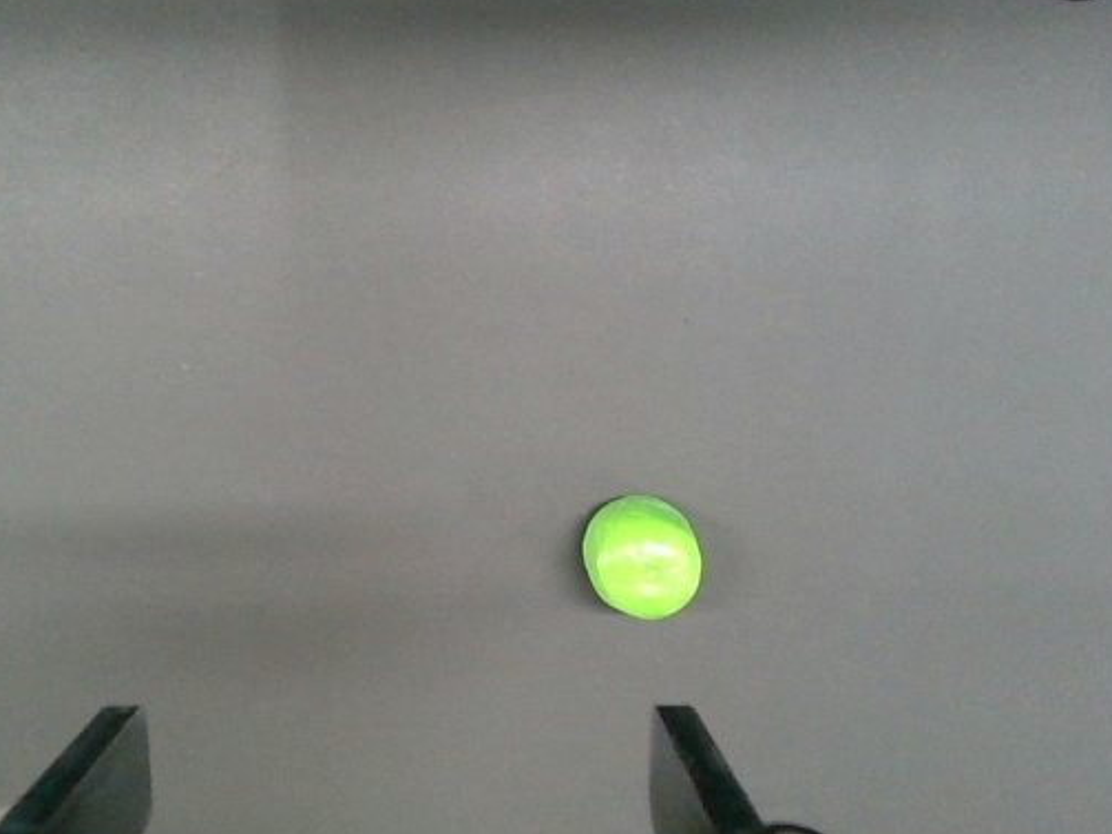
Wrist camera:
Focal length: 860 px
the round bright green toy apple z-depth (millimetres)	533
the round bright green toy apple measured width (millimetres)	71
